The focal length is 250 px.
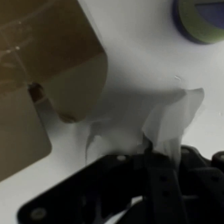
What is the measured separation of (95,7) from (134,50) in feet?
0.139

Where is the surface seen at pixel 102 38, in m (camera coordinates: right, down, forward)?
(-0.007, -0.054, 0.182)

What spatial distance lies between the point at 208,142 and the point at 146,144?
3.30 inches

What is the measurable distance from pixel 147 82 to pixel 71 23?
87 mm

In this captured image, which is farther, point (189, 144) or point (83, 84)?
point (189, 144)

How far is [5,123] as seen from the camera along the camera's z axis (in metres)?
0.126

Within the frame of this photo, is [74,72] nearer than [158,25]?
Yes

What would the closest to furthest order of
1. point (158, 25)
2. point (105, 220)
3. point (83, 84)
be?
point (105, 220), point (83, 84), point (158, 25)

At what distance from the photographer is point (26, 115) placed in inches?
4.97

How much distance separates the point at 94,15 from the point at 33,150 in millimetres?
105

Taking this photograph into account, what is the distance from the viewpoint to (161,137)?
0.465ft

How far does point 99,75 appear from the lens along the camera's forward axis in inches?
5.37

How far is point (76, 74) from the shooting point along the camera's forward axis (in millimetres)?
128

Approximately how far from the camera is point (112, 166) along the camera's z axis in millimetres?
113

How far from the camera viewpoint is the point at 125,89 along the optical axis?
19.0 cm

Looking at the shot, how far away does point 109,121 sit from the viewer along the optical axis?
0.192 metres

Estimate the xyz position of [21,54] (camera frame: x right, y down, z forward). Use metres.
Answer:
(-0.044, -0.028, 0.119)
